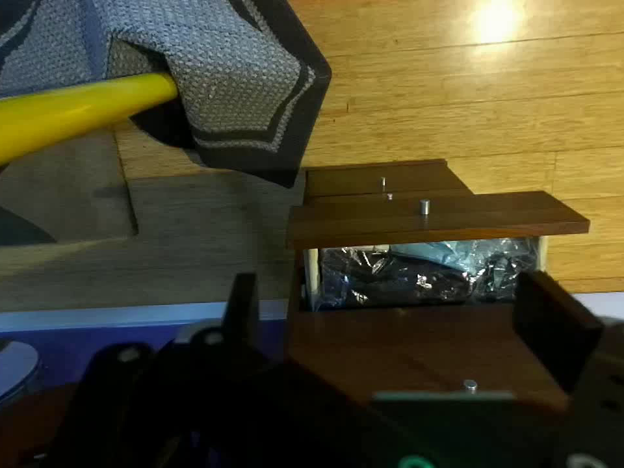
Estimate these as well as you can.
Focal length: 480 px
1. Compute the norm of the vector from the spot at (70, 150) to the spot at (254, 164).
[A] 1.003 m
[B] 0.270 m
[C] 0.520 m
C
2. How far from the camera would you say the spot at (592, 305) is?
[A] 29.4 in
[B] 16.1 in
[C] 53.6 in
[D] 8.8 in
C
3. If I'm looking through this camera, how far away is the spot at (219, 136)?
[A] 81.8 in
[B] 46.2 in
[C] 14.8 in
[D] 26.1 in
B
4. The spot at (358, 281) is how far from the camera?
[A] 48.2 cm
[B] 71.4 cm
B
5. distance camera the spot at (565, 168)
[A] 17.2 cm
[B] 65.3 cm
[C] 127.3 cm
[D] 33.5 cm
C
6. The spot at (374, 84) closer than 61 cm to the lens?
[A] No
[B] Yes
A
